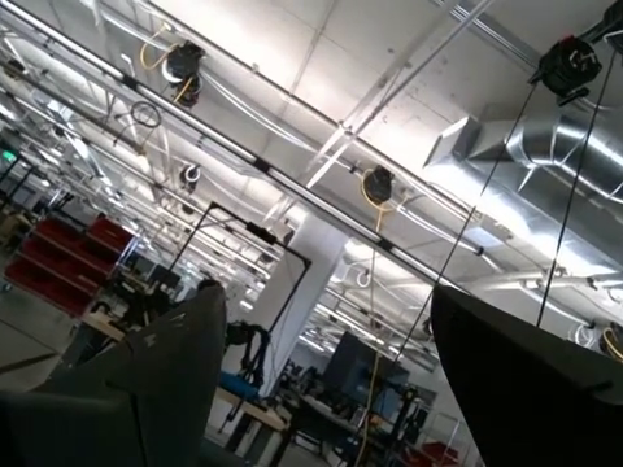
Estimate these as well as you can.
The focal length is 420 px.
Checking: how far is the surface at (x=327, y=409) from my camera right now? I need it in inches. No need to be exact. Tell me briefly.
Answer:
The estimated depth of the surface at (x=327, y=409) from the camera is 109 inches.
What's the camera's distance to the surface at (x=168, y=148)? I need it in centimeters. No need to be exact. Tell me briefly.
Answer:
The distance between the lens and the surface at (x=168, y=148) is 278 centimeters.
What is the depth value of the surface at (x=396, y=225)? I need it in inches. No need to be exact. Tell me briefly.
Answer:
The z-distance from the camera to the surface at (x=396, y=225) is 105 inches.
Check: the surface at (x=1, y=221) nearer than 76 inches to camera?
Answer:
No
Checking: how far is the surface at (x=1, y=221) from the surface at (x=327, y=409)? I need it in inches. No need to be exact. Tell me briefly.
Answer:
The distance from the surface at (x=1, y=221) to the surface at (x=327, y=409) is 113 inches.
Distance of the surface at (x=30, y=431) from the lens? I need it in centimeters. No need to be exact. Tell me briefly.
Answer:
The surface at (x=30, y=431) sits 3 centimeters from the camera.
